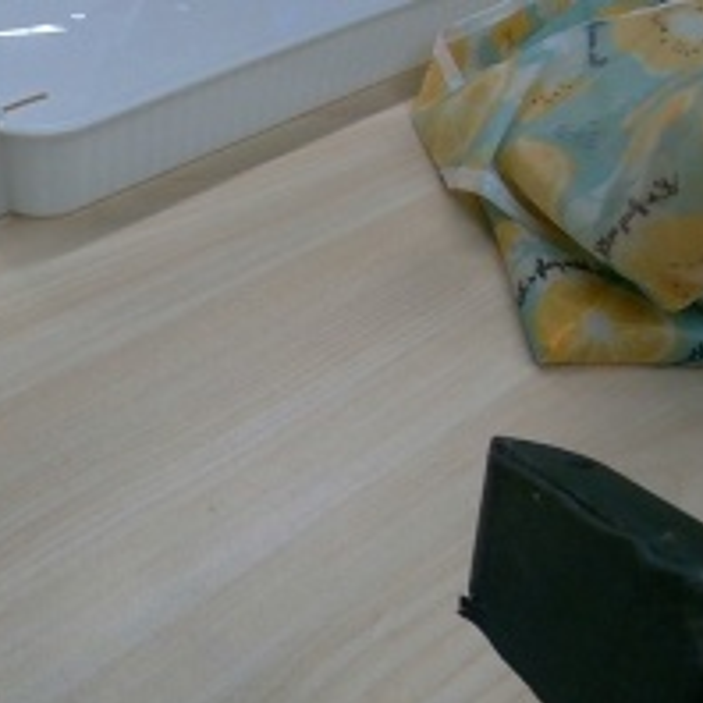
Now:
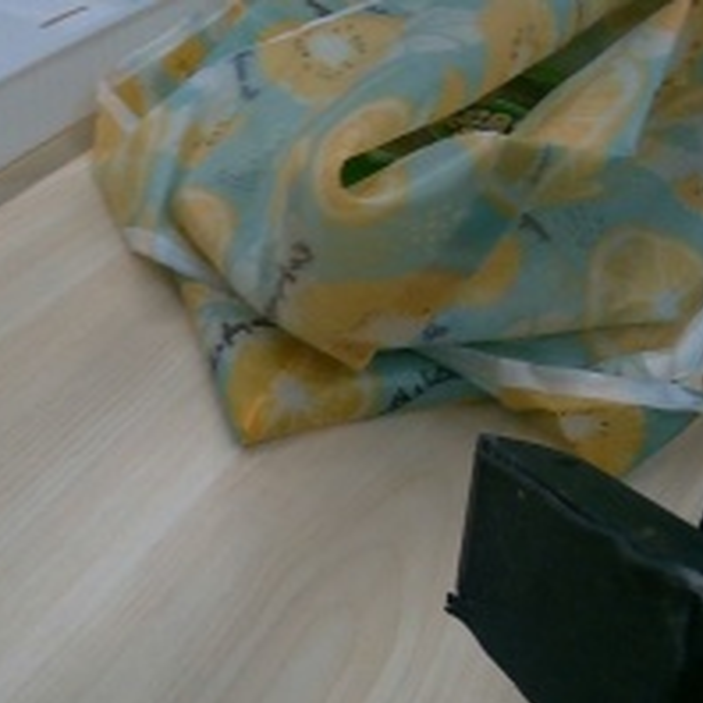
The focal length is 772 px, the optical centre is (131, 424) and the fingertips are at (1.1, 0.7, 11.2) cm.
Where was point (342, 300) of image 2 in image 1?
[693, 233]
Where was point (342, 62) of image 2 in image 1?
out of view
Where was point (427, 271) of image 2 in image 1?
out of view
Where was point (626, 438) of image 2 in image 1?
out of view
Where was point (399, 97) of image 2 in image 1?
out of view
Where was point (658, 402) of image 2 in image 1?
out of view
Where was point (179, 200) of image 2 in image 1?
[511, 148]
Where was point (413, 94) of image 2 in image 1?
out of view
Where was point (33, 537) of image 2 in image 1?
[355, 398]
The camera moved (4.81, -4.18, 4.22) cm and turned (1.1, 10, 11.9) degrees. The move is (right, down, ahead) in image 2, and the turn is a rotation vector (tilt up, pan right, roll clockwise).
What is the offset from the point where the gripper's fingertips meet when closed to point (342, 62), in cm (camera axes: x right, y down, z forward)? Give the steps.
Match in image 1: out of view, so can't triangulate
Depth ≈ 24.3 cm
Right of the camera = (x − centre x) × depth / focal length = (342 − 131) × 24.3 / 772 = 6.6 cm
Down from the camera = (y − centre y) × depth / focal length = (62 − 424) × 24.3 / 772 = -11.4 cm
Offset = (right, down, depth) − fingertips = (6.6, -11.4, 24.3) − (1.1, 0.7, 11.2) = (5.5, -12.1, 13.1) cm
Would closing now pinch that exact spot? no
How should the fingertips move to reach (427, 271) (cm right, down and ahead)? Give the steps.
Match in image 1: out of view, so can't triangulate
Depth ≈ 20.5 cm
Right of the camera = (x − centre x) × depth / focal length = (427 − 131) × 20.5 / 772 = 7.9 cm
Down from the camera = (y − centre y) × depth / focal length = (271 − 424) × 20.5 / 772 = -4.1 cm
Offset = (right, down, depth) − fingertips = (7.9, -4.1, 20.5) − (1.1, 0.7, 11.2) = (6.8, -4.8, 9.3) cm
Would closing now pinch that exact spot? no
